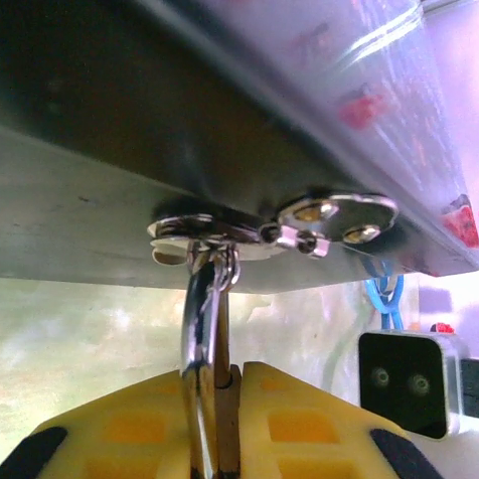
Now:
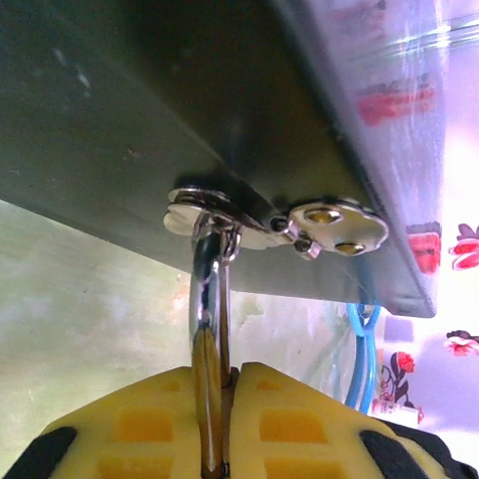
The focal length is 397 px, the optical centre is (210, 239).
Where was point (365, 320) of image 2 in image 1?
[389, 297]
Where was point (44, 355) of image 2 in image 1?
[62, 364]
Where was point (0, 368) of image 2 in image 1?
[27, 378]
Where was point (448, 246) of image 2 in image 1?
[478, 210]
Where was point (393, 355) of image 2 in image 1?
[433, 326]
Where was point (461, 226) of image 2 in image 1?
out of view
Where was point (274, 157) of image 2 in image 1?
moved
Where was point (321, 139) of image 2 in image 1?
moved
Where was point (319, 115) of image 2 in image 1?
moved
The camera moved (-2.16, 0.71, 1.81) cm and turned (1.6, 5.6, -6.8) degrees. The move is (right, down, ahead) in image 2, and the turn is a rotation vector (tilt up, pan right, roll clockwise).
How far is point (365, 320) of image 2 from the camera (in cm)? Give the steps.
Match in image 1: (389, 297)
Lens distortion: small
With the camera's turn undone = (389, 297) rotated by (-1.6, -5.6, 6.8) degrees = (337, 324)
Shift in x = 337 - 365 = -28 px
Pixels from centre = 337 - 210 = 127 px
Depth = (focal length * move right - pixels from centre * move ahead) / shift = (397 * (-2.16) - 127 * 1.81) / (-28) = (-857.52 - 229.87) / (-28) = -1087.39 / (-28) = 38.8 cm
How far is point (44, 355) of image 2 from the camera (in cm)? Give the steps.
Match in image 1: (62, 364)
Lens distortion: small
With the camera's turn undone = (62, 364) rotated by (-1.6, -5.6, 6.8) degrees = (-1, 360)
Shift in x = -1 - 44 = -45 px
Pixels from centre = -1 - 210 = -211 px
Depth = (focal length * move right - pixels from centre * move ahead) / shift = (397 * (-2.16) - (-211) * 1.81) / (-45) = (-857.52 - (-381.91)) / (-45) = -475.61 / (-45) = 10.6 cm
